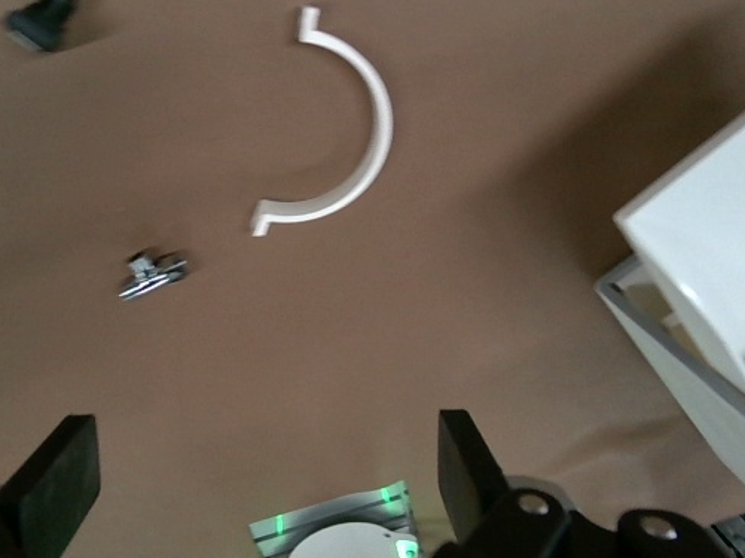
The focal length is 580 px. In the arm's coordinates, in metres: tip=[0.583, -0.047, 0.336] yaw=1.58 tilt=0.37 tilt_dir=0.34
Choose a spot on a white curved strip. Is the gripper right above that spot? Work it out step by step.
White curved strip: pixel (382, 127)
Where the gripper would land: (241, 107)
Gap right in the image ~ 0.117 m
Gap up in the image ~ -0.019 m
Image right, in the arm's axes = (cos(yaw), sin(yaw)) = (cos(1.58), sin(1.58)) = (-0.009, 1.000)
Image up, in the arm's axes = (-sin(yaw), cos(yaw)) = (-1.000, -0.009)
Move = gap right * image right + gap up * image up = 0.117 * (-0.009, 1.000) + (-0.019) * (-1.000, -0.009) = (0.018, 0.117) m
Goal = tip + move = (0.583, -0.047) + (0.018, 0.117) = (0.601, 0.070) m
Distance to move = sqrt(0.018**2 + 0.117**2) = 0.118 m
Lined up (within 0.02 m)? 0.118 >= 0.02, so no
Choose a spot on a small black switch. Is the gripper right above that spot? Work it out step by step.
Small black switch: pixel (52, 14)
Where the gripper would land: (241, 107)
Gap right in the image ~ -0.125 m
Gap up in the image ~ 0.082 m
Image right, in the arm's axes = (cos(yaw), sin(yaw)) = (cos(1.58), sin(1.58)) = (-0.009, 1.000)
Image up, in the arm's axes = (-sin(yaw), cos(yaw)) = (-1.000, -0.009)
Move = gap right * image right + gap up * image up = -0.125 * (-0.009, 1.000) + 0.082 * (-1.000, -0.009) = (-0.081, -0.126) m
Goal = tip + move = (0.583, -0.047) + (-0.081, -0.126) = (0.502, -0.173) m
Distance to move = sqrt((-0.081)**2 + (-0.126)**2) = 0.150 m
Lined up (within 0.02 m)? 0.150 >= 0.02, so no
